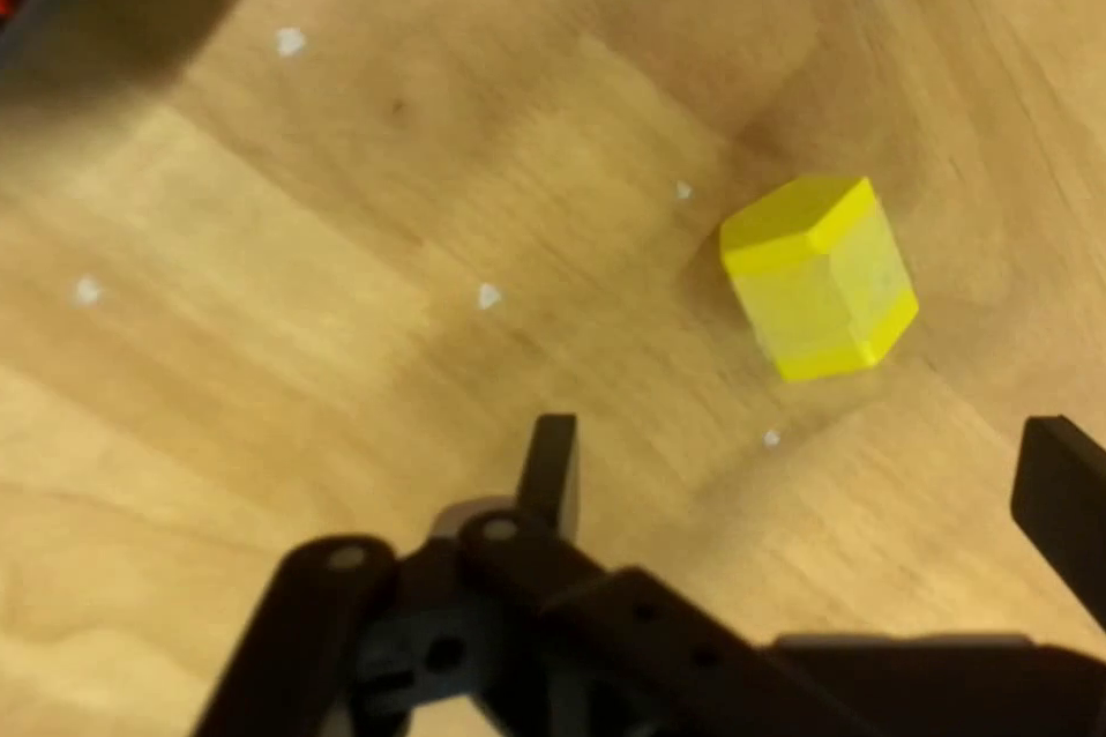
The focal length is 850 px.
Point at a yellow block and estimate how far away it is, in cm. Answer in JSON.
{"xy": [819, 289], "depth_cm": 19.8}
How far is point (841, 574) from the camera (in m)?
0.283
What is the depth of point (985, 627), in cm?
30.7
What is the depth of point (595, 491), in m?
0.251
